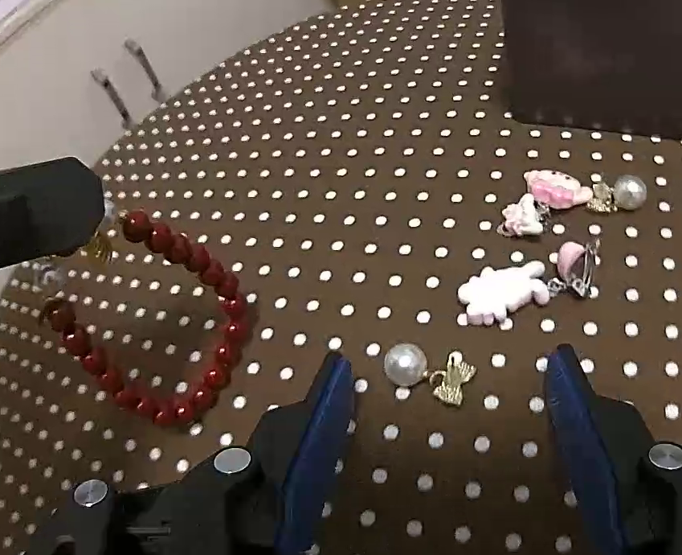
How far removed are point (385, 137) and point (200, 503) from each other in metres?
0.16

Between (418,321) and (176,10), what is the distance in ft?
2.44

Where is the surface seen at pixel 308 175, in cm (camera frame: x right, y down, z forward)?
(-1.4, -4.0, 19.8)

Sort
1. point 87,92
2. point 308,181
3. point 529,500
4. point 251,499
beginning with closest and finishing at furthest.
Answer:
point 251,499 < point 529,500 < point 308,181 < point 87,92

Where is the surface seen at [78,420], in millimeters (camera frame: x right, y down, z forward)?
(-100, 53, 162)

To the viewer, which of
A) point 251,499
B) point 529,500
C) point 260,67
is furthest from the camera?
point 260,67

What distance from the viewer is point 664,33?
12.2cm

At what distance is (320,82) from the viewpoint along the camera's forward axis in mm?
240

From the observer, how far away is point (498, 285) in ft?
0.44

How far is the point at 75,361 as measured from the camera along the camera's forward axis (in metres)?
0.18

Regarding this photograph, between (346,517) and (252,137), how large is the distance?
6.79 inches

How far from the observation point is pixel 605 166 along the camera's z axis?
15.6 cm

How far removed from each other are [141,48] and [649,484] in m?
0.79

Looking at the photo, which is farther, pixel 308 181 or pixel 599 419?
pixel 308 181

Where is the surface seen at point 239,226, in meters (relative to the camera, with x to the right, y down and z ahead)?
(-0.040, -0.019, 0.192)

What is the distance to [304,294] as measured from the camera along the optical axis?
16.3cm

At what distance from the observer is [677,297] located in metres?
0.12

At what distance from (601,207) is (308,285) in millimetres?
100

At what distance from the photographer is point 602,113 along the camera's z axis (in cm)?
16.1

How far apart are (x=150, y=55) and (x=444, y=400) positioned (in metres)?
0.74

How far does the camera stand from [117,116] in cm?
66.7

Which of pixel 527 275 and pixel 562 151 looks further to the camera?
pixel 562 151

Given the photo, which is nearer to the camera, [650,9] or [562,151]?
[650,9]
